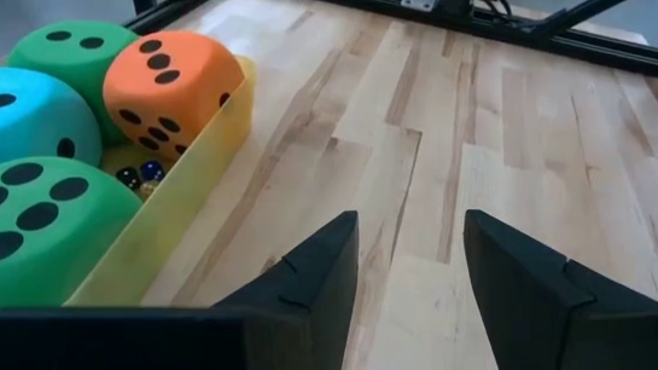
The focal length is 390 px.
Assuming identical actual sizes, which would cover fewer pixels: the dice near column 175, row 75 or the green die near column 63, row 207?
the dice
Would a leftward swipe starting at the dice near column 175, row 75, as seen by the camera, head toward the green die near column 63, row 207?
yes
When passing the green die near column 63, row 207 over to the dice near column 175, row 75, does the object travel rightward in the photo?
yes
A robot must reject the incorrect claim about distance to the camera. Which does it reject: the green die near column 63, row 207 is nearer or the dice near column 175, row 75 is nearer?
the dice is nearer
